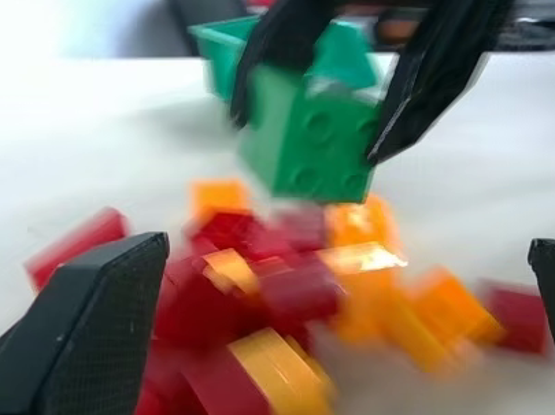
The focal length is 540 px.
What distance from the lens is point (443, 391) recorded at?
21.1 centimetres

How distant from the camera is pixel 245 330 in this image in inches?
8.24

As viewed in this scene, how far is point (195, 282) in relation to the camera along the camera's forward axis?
0.209m

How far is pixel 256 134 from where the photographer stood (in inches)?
7.59

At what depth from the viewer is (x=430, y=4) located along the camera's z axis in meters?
0.183

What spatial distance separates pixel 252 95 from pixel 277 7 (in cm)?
3.7

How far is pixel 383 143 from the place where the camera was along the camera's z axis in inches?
6.49

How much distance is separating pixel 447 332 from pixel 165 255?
150mm

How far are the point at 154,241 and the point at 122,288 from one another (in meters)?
0.019

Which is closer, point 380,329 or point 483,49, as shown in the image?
point 483,49

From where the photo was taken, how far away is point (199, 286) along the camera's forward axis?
20.9 cm

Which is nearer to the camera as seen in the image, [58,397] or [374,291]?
[58,397]

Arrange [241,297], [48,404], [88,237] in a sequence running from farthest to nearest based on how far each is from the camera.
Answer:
[88,237] > [241,297] > [48,404]

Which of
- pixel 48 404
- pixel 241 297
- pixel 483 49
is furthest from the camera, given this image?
pixel 241 297

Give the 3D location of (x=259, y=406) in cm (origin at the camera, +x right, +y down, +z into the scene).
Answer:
(-0.6, 6.4, 17.1)

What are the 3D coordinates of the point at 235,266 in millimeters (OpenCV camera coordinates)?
(-18, 25, 229)

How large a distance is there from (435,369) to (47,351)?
0.179 m

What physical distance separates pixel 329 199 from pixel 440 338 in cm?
8.0

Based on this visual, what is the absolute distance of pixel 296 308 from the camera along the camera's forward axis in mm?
215

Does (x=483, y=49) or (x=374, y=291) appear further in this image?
(x=374, y=291)

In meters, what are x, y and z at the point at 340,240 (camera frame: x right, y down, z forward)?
(0.031, 0.016, 0.267)

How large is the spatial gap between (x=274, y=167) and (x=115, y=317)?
108 mm

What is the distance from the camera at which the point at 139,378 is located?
88 mm
